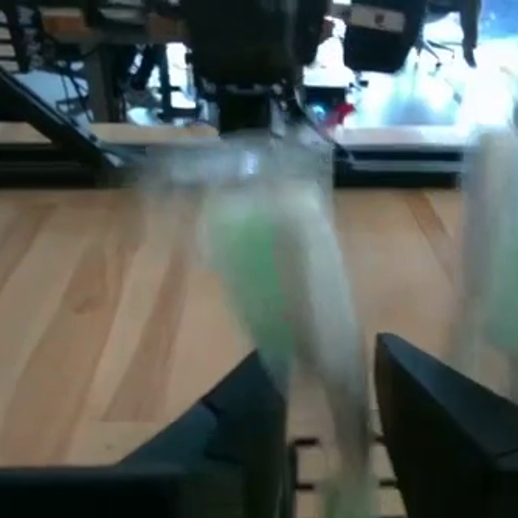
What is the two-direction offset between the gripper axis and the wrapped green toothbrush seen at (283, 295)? 1.2 centimeters to the left / 2.0 centimeters up
